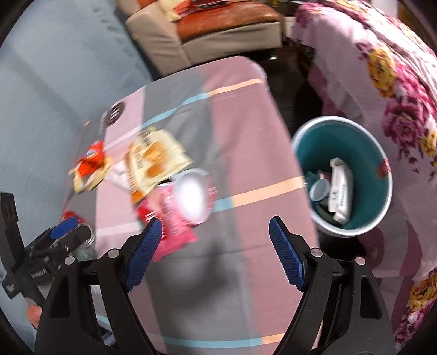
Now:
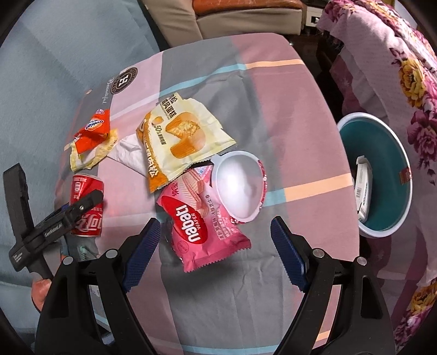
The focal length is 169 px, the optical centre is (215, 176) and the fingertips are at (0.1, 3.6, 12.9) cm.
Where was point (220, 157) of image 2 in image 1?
[178, 175]
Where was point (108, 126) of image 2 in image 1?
[102, 155]
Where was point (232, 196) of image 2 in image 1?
[188, 204]
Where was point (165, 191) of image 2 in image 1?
[141, 203]
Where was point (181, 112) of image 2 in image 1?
[154, 142]
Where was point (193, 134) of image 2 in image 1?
[161, 159]
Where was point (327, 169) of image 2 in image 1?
[274, 175]
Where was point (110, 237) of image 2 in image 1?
[105, 244]
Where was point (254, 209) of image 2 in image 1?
[204, 214]
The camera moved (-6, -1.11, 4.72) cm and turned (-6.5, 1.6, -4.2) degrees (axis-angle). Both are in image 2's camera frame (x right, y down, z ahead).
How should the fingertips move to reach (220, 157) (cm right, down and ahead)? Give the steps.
Match in image 1: (178, 175)
Lens distortion: small
With the camera's turn undone = (178, 175) rotated by (6.5, -1.6, 4.2) degrees = (174, 153)
Disparity in x = 174 - 220 = -46 px
Pixels from centre = 174 - 215 = -41 px
Depth = (focal length * move right - pixels from centre * move ahead) / disparity = (169 * (-6) - (-41) * 4.72) / (-46) = (-1014 - (-193.52)) / (-46) = -820.48 / (-46) = 17.8 cm
Right of the camera = (x - centre x) * depth / focal length = (220 - 215) * 17.8 / 169 = 0.5 cm
Down from the camera = (y - centre y) * depth / focal length = (157 - 176) * 17.8 / 169 = -2.0 cm
Offset = (right, down, depth) - fingertips = (0.5, -2.0, 17.8) - (0.1, 3.6, 12.9) = (0.4, -5.6, 4.9) cm
Between the fingers? no
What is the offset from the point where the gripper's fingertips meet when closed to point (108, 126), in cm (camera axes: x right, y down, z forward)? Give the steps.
Match in image 1: (102, 155)
Lens distortion: too large to triangulate
Estimated depth ~ 22.6 cm
Right of the camera ~ -17.7 cm
Down from the camera ~ -8.2 cm
Offset = (right, down, depth) - fingertips = (-17.7, -8.2, 22.6) - (0.1, 3.6, 12.9) = (-17.8, -11.8, 9.7) cm
Between the fingers? no
